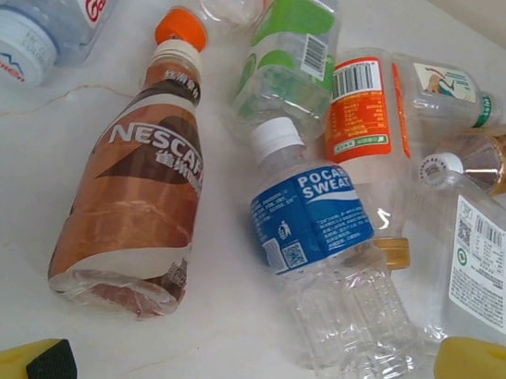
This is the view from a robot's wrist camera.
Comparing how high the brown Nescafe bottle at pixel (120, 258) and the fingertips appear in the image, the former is higher.
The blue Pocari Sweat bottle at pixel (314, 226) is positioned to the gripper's right.
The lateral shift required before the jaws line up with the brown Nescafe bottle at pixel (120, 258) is 4.9 centimeters to the left.
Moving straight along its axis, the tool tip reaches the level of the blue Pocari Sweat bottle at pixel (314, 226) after 10.1 centimeters.
